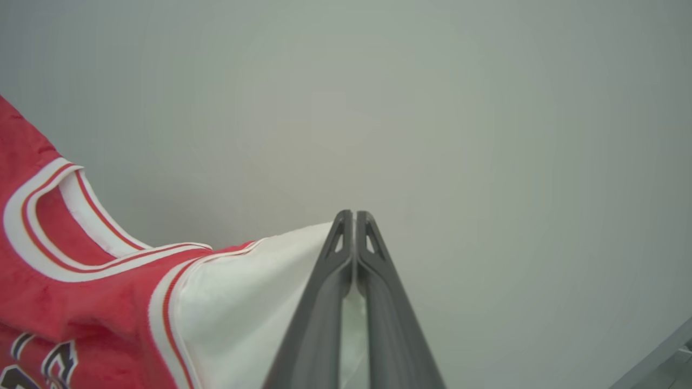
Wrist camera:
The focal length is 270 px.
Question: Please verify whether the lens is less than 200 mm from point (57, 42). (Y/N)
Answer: N

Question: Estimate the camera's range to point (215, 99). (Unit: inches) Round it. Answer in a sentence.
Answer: The z-distance from the camera to point (215, 99) is 13 in.

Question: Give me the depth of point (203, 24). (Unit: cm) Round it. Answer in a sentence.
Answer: In camera coordinates, point (203, 24) has a depth of 32 cm.

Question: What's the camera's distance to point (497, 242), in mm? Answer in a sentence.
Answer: The camera sees point (497, 242) at a depth of 336 mm.

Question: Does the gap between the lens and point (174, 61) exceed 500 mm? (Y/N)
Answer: N

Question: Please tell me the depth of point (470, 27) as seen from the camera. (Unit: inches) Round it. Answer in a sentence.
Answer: Point (470, 27) sits 12 in from the camera.

